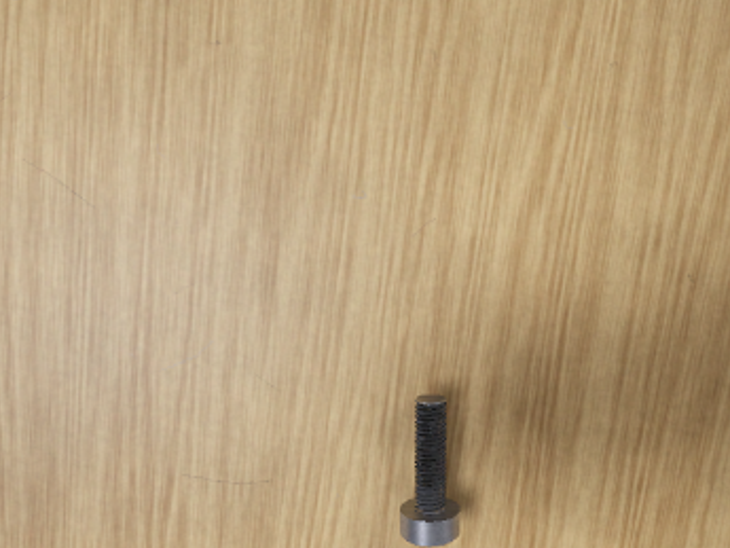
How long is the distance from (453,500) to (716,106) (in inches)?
4.62

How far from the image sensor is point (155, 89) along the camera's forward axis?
18.5 cm

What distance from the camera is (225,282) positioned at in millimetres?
190

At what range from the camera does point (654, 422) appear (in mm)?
184

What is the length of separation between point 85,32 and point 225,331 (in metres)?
0.076

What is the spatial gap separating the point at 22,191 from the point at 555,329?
13.3 centimetres

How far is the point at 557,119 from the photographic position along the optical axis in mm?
177

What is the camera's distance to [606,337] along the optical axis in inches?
7.17

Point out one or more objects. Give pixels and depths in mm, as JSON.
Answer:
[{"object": "bolt", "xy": [430, 504], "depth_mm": 180}]

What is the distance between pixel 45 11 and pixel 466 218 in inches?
4.25

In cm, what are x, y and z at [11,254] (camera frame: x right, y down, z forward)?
(-8.5, -0.4, 19.4)

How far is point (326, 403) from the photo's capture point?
191 mm

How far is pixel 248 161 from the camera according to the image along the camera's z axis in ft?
0.608

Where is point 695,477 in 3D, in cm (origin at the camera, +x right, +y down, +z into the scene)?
(8.6, 5.3, 18.4)

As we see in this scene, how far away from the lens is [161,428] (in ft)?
0.643
